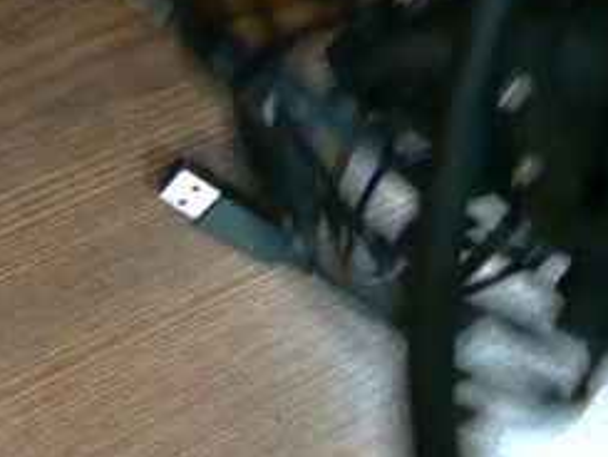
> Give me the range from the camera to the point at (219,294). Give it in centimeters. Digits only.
23.7
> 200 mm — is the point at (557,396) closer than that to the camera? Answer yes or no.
no
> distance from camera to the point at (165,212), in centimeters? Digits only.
22.1
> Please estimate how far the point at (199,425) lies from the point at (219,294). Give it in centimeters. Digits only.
4.4
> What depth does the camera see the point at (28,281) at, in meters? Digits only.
0.212
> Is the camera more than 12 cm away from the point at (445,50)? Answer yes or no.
yes
